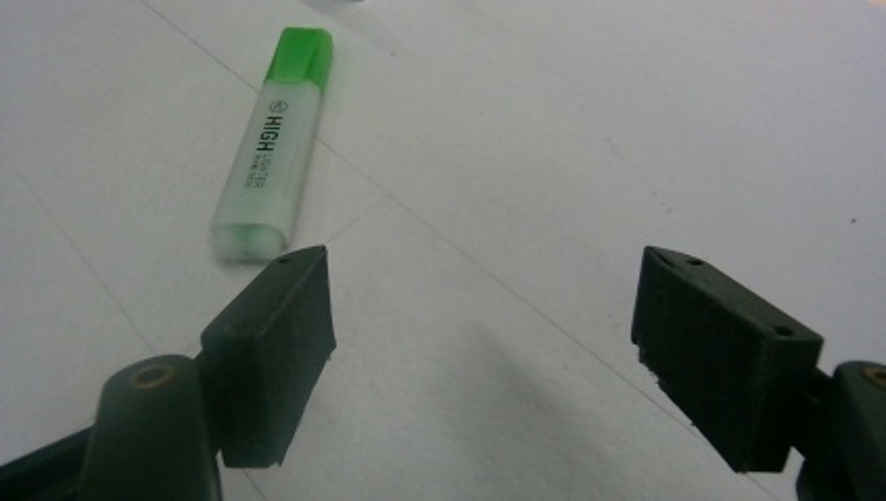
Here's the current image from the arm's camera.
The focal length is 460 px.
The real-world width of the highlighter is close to 0.025 m.
